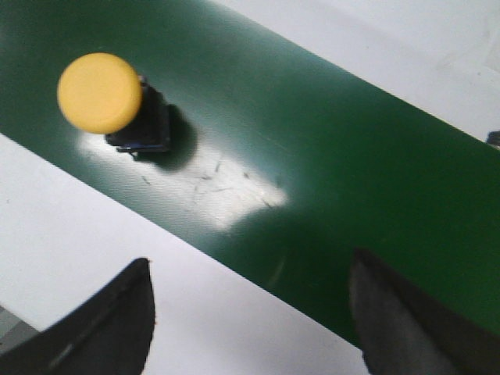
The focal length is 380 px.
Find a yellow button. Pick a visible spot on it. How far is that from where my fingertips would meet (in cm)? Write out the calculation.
Where the fingertips would meet: pixel (257, 284), depth: about 11.7 cm
Yellow button: pixel (99, 93), depth: about 17.3 cm
Ahead = object depth - fingertip depth = 17.3 - 11.7 = 5.6 cm
Right of the fingertips: about -6.9 cm
Down from the fingertips: about -7.0 cm
Total distance = sqrt(ahead^2 + right^2 + down^2) = sqrt(5.6^2 + (-6.9)^2 + (-7.0)^2) = 11.3 cm
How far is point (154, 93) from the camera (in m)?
0.211
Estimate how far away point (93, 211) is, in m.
0.321
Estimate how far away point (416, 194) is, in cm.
24.1
